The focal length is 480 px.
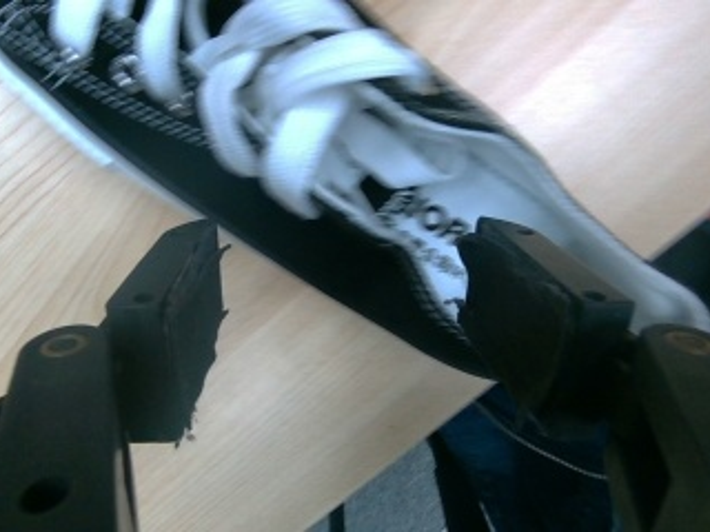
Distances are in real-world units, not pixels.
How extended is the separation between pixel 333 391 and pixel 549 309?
0.128 m

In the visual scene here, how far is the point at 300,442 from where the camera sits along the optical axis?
0.201 metres

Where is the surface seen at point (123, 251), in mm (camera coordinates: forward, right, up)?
(175, -88, 5)

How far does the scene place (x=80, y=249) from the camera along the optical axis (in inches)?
6.82

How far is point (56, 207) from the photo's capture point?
6.65 inches

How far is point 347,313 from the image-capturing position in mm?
190

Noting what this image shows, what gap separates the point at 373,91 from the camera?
133 mm

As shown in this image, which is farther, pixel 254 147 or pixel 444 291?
pixel 444 291

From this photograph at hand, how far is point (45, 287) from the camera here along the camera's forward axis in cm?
17.5

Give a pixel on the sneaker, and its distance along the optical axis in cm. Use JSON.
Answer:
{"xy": [320, 134], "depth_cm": 13.5}

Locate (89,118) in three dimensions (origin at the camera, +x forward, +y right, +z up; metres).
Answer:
(0.154, -0.089, 0.050)

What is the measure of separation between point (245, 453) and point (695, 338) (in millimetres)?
171

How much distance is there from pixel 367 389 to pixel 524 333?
116 millimetres

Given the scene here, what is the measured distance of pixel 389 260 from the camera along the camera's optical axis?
170 millimetres

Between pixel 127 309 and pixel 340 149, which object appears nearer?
pixel 127 309

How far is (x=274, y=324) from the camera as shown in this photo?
0.616 feet

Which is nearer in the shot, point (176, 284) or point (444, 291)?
point (176, 284)

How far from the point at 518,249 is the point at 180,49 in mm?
120
